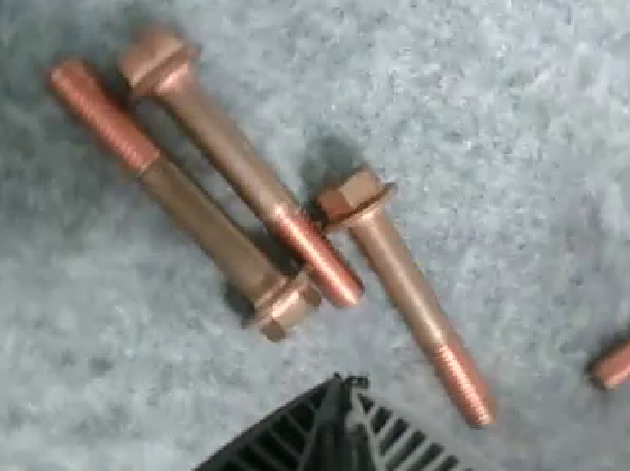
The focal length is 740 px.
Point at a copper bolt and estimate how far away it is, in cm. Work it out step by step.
Pixel: (280, 300)
Endpoints: (63, 61), (298, 321)
Size in the image = √((298 - 63)² + (321 - 61)²) = 350 px
Real size ≈ 7.3 cm
Depth = focal length × real size / size in the image = 740 × 7.3 / 350 = 15.4 cm
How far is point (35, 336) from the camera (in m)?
0.154
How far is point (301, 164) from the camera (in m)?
0.179
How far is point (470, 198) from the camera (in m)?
0.198
